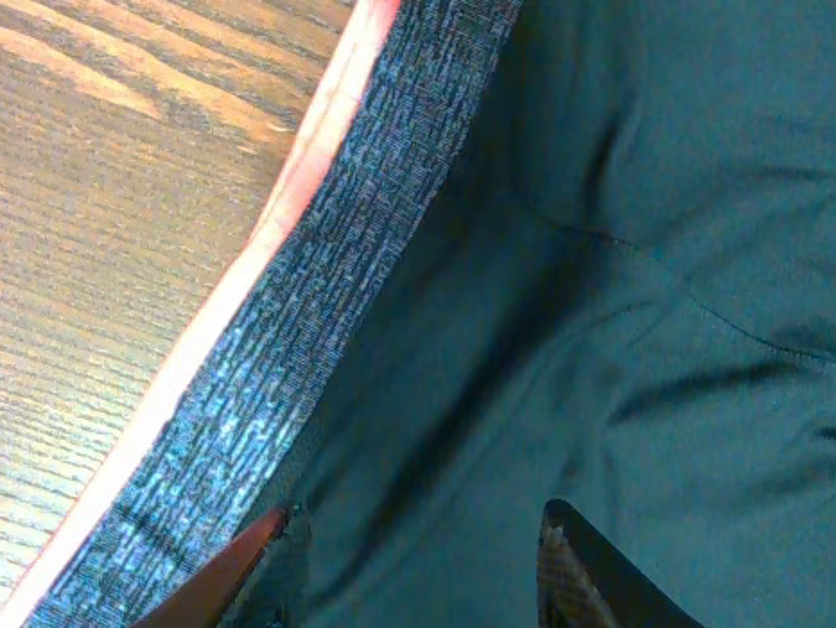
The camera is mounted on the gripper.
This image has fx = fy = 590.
In this image, how far are the gripper's fingertips from the black cloth located at <668, 343>? Distance is 6 in.
